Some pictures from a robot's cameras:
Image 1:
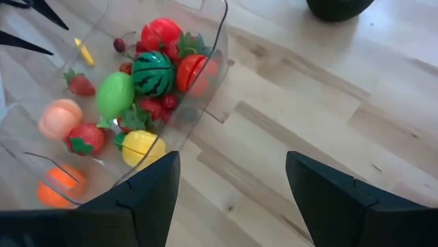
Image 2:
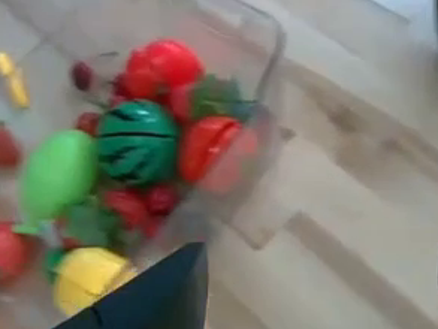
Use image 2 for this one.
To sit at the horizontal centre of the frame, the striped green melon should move right.
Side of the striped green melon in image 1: left.
